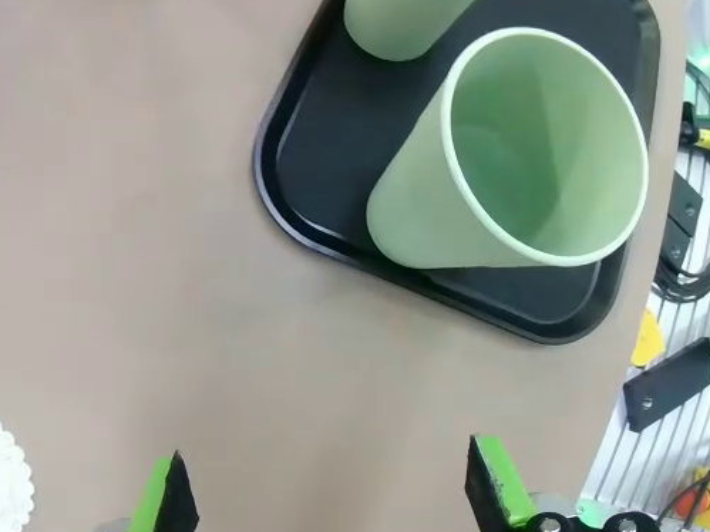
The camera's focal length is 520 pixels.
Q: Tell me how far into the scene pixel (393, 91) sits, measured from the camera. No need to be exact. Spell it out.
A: thirty-two centimetres
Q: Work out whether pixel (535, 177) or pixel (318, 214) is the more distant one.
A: pixel (318, 214)
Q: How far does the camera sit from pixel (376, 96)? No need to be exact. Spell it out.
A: thirty-two centimetres
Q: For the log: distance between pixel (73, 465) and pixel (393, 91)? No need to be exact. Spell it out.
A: thirty-one centimetres
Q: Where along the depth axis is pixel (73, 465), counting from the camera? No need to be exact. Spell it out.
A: twenty-six centimetres
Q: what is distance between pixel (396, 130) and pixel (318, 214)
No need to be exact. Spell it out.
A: eight centimetres
